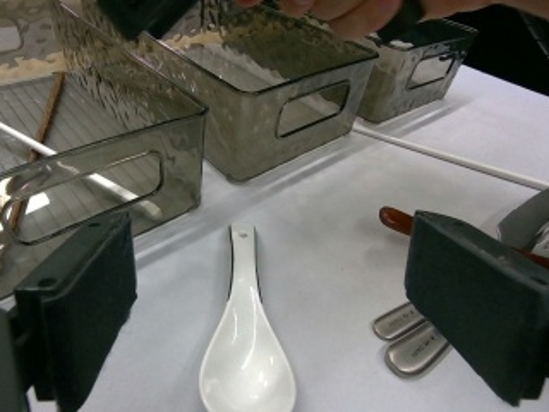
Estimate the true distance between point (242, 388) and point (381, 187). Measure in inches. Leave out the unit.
8.1
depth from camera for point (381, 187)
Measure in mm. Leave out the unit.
312
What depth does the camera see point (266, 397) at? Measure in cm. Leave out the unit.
15.7
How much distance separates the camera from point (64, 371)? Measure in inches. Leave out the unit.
2.5
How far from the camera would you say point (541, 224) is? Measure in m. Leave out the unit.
0.275
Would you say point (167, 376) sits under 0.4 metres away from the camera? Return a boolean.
true
